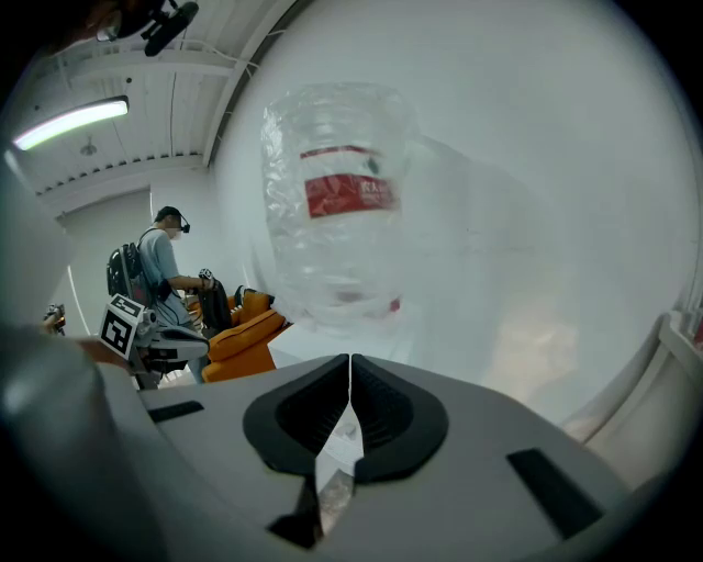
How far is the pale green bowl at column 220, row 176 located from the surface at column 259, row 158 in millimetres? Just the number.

No pale green bowl in this image.

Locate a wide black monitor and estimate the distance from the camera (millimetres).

Not in this picture.

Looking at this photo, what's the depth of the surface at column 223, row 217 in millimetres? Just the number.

1799

